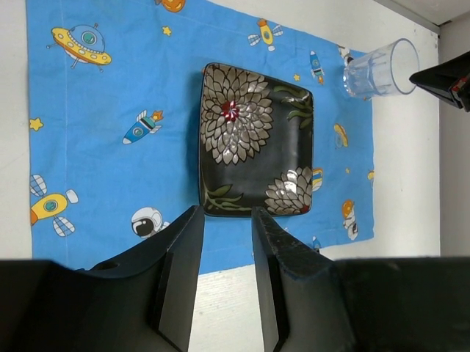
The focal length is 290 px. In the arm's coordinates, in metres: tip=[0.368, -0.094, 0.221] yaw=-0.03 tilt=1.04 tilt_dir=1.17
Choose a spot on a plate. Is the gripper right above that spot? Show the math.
Plate: pixel (257, 124)
Going straight down, the gripper lands at: (135, 202)
Gap right in the picture ≈ 0.162 m
Gap up in the picture ≈ 0.108 m
Picture right, in the arm's axes = (cos(yaw), sin(yaw)) = (cos(-0.03), sin(-0.03)) = (1.000, -0.030)
Picture up, in the arm's axes = (-sin(yaw), cos(yaw)) = (0.030, 1.000)
Move = gap right × picture right + gap up × picture up = 0.162 × (1.000, -0.030) + 0.108 × (0.030, 1.000) = (0.165, 0.103) m
Goal = tip + move = (0.368, -0.094) + (0.165, 0.103) = (0.533, 0.009) m
Distance to move = √(0.165² + 0.103²) = 0.195 m
Lined up (within 0.02 m)? 0.195 ≥ 0.02, so no
